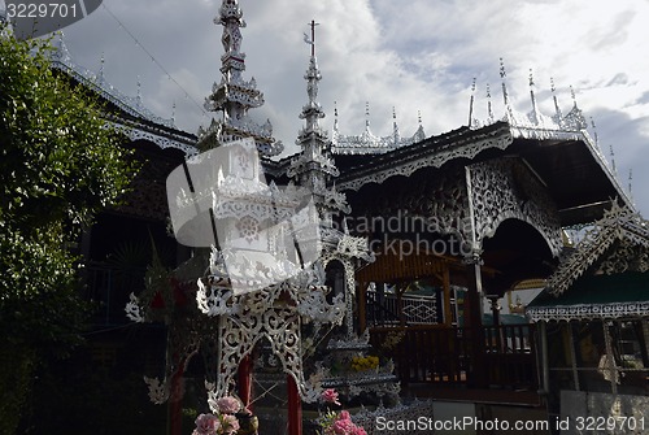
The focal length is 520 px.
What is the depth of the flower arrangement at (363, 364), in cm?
686.3
